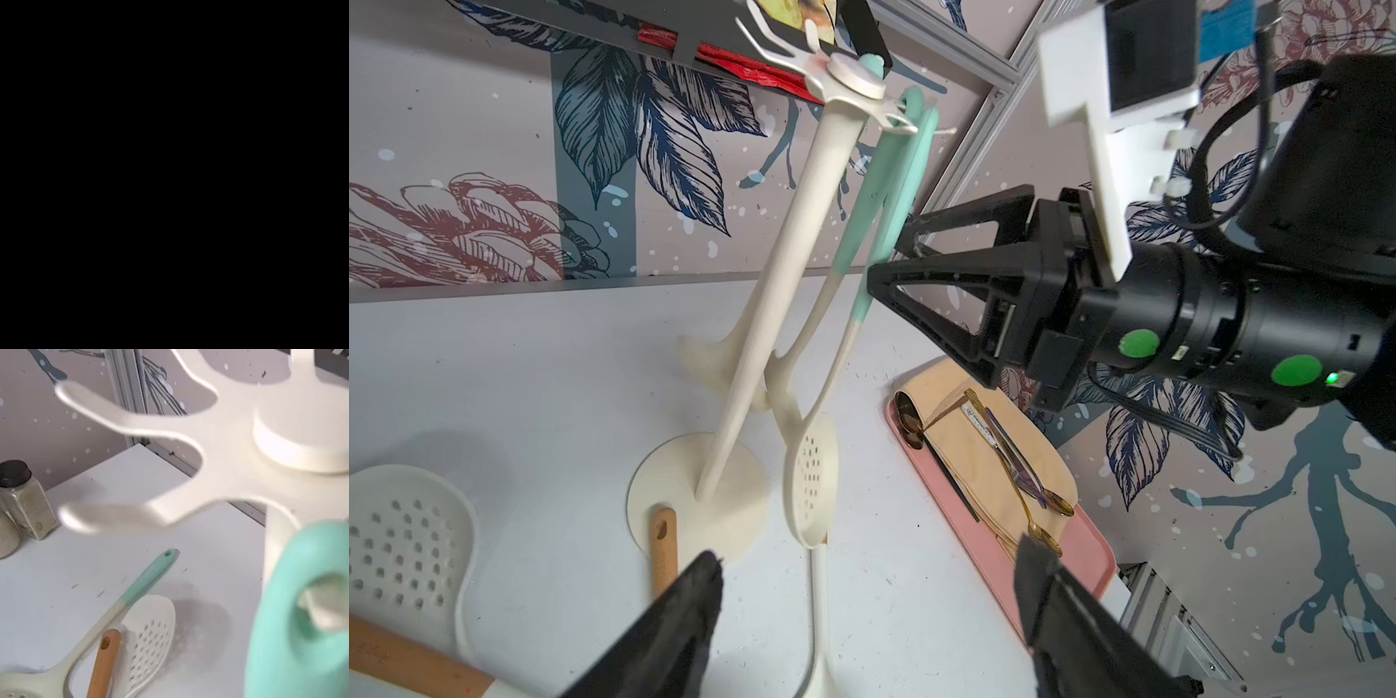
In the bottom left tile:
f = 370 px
Relative to the camera, the point at (292, 420) sits at a depth of 74 mm.
Along the optical axis, the point at (189, 681) is offset behind the point at (327, 487) by 387 mm.
From the point at (63, 464) to the point at (53, 654) it is 381 mm.
The estimated depth of the point at (346, 436) from the camera is 67 mm.
